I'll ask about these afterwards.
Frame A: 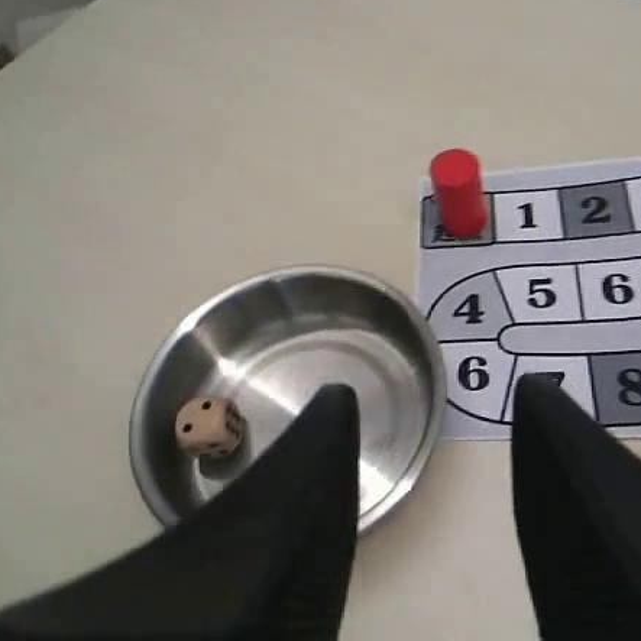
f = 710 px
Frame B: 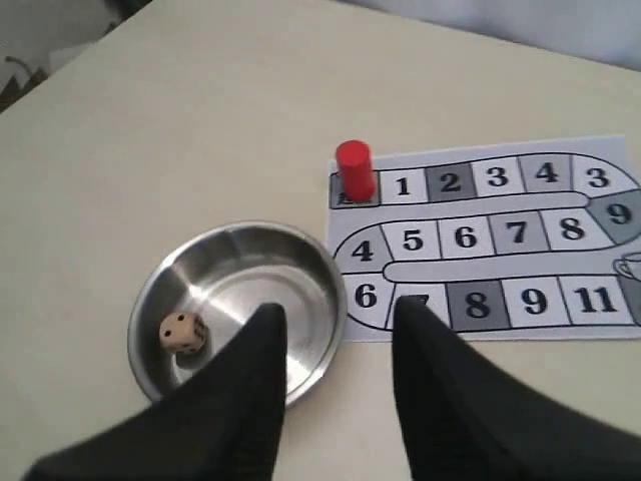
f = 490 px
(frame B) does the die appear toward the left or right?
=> Left.
